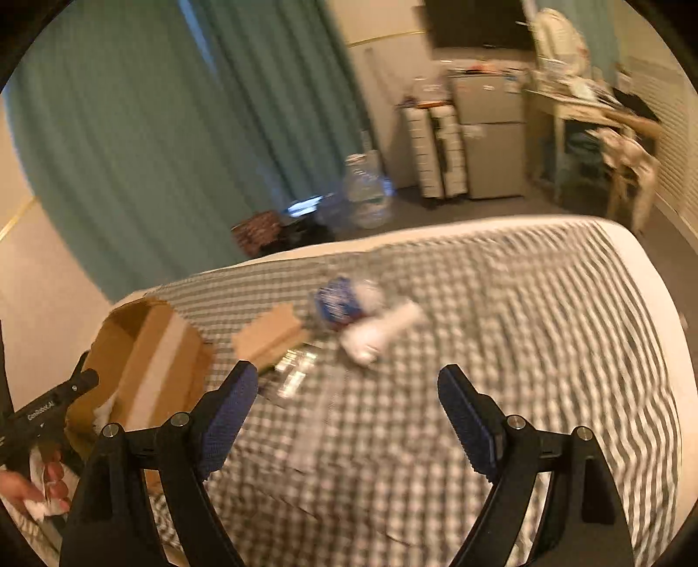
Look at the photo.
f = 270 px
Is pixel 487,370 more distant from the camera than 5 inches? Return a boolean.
True
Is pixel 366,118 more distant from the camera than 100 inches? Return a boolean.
False
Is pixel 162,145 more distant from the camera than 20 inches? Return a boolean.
True
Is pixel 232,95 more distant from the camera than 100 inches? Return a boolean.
False
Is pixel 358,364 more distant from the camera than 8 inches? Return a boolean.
True
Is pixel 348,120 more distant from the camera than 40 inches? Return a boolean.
True
